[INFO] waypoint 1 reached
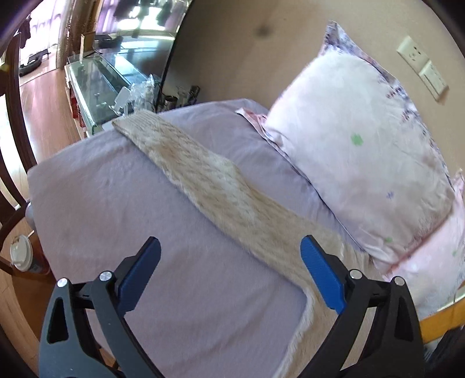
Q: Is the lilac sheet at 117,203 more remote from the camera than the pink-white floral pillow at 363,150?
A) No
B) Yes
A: A) No
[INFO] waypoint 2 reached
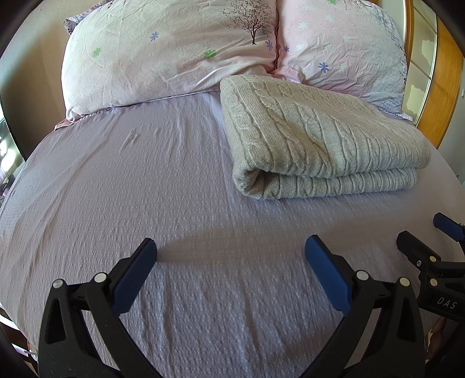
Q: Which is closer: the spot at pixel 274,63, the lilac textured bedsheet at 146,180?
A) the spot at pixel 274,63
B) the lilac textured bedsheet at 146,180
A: B) the lilac textured bedsheet at 146,180
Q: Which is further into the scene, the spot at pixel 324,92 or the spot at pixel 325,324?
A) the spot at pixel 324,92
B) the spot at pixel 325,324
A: A) the spot at pixel 324,92
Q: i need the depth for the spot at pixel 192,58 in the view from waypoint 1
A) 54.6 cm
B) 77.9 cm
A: A) 54.6 cm
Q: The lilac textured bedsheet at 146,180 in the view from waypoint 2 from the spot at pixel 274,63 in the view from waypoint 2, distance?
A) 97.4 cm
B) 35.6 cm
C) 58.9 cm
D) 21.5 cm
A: B) 35.6 cm
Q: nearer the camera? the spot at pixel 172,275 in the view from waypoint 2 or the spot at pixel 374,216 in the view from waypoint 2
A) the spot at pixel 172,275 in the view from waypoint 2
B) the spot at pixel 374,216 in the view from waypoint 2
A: A) the spot at pixel 172,275 in the view from waypoint 2
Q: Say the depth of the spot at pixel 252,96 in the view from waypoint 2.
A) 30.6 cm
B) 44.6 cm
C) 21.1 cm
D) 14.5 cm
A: D) 14.5 cm
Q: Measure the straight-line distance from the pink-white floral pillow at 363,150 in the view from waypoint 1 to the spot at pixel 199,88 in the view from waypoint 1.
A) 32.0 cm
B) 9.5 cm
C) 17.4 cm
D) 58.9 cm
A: D) 58.9 cm
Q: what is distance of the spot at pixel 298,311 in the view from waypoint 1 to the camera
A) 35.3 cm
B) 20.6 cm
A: B) 20.6 cm
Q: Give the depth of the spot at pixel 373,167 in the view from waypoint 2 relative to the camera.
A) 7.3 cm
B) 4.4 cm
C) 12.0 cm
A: C) 12.0 cm
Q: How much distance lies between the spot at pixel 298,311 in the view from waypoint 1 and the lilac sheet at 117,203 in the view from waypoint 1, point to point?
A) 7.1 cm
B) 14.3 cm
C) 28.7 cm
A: C) 28.7 cm
